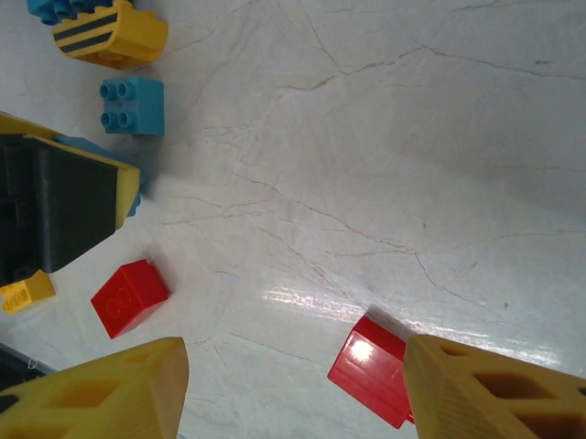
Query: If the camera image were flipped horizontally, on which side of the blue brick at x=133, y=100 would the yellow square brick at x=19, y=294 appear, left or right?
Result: right
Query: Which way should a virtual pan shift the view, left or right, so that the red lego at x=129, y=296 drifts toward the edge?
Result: right
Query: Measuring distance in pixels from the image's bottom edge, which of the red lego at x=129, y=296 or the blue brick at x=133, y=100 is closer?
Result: the red lego
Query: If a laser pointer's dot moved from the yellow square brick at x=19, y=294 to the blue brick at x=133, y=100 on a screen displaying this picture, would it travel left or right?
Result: right
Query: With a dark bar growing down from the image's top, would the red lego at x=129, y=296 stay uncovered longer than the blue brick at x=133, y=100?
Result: yes
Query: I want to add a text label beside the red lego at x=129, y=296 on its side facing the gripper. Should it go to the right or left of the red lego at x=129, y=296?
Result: right
